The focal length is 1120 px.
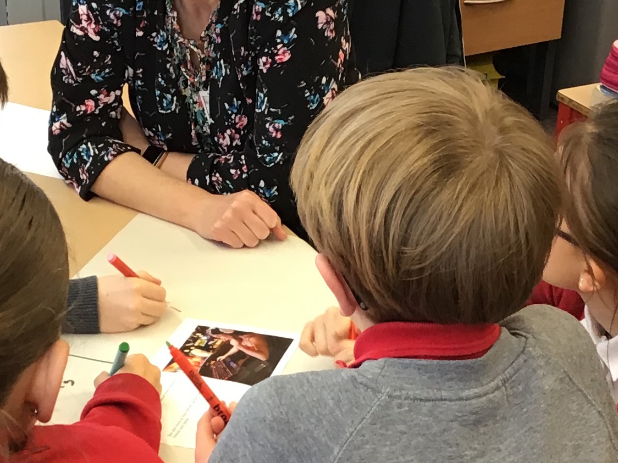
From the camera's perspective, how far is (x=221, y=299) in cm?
139

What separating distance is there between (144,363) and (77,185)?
49 cm

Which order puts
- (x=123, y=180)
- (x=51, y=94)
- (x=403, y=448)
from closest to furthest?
(x=403, y=448) < (x=123, y=180) < (x=51, y=94)

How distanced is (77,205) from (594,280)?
728 millimetres

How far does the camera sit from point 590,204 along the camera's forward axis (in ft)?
4.26

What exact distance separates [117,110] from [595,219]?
2.62 ft

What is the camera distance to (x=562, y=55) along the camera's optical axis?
3508 millimetres

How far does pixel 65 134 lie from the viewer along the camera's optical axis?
167cm

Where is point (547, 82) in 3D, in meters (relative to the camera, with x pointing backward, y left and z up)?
(-3.54, -0.75, 0.47)

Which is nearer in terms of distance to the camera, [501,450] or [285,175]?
[501,450]

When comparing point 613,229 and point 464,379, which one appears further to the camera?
point 613,229

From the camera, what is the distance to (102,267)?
1454 mm

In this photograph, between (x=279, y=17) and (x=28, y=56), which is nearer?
(x=279, y=17)

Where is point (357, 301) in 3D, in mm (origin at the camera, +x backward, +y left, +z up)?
(-934, -40, -57)

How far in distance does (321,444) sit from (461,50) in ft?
5.95

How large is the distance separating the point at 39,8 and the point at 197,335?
93.9 inches

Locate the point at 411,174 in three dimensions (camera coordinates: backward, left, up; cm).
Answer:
(-86, -8, 4)

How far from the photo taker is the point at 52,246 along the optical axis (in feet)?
2.62

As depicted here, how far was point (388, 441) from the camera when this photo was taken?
2.77 feet

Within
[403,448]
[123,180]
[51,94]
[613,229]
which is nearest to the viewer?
[403,448]

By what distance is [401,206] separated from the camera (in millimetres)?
861

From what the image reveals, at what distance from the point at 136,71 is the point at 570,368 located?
1035mm

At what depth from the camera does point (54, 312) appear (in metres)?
0.81
